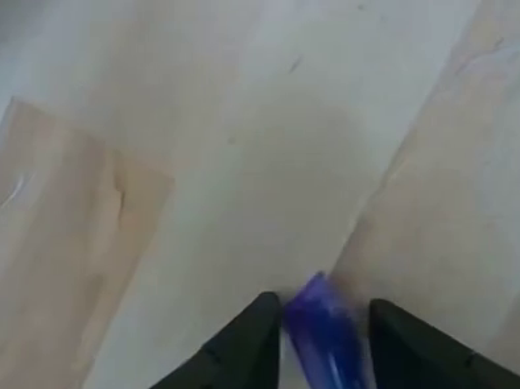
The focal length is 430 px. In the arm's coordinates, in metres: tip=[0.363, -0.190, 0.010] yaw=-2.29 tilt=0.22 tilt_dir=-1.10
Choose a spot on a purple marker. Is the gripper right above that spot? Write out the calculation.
Purple marker: at (324, 350)
Spot straight below the gripper: (328, 315)
Error right in the picture ≈ -0.002 m
Error up in the picture ≈ -0.006 m
Picture right, in the arm's axes = (cos(yaw), sin(yaw)) = (cos(-2.29), sin(-2.29)) = (-0.659, -0.752)
Picture up, in the arm's axes = (-sin(yaw), cos(yaw)) = (0.752, -0.659)
Move = error right × picture right + error up × picture up = -0.002 × (-0.659, -0.752) + (-0.006) × (0.752, -0.659) = (-0.003, 0.005) m
New position = tip + move = (0.363, -0.190) + (-0.003, 0.005) = (0.360, -0.185) m
Distance to move = √((-0.003)² + 0.005²) = 0.006 m
Lined up (within 0.02 m)? 0.006 < 0.02, so yes
